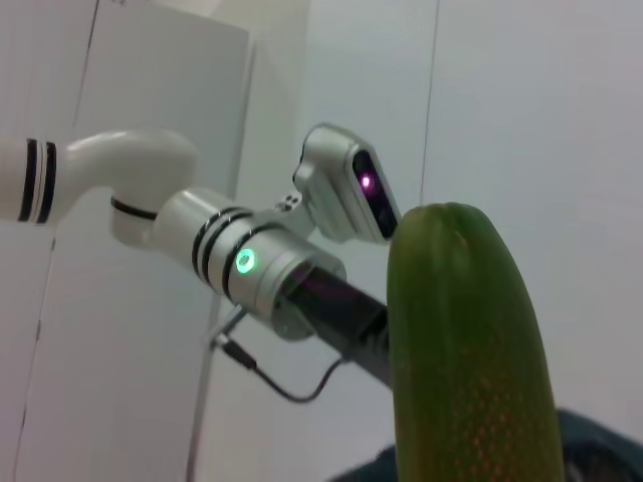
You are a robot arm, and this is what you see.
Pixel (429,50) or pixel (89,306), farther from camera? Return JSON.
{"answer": "pixel (89,306)"}

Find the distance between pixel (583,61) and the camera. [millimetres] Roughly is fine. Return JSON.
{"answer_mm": 506}

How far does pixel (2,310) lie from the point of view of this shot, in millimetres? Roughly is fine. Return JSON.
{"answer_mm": 1174}

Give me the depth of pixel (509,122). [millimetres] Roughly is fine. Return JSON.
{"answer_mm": 573}

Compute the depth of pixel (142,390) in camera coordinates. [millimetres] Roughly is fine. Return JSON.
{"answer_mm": 1256}

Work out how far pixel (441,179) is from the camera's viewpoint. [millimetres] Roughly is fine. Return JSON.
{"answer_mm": 654}

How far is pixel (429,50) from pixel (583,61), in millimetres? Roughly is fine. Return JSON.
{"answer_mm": 236}

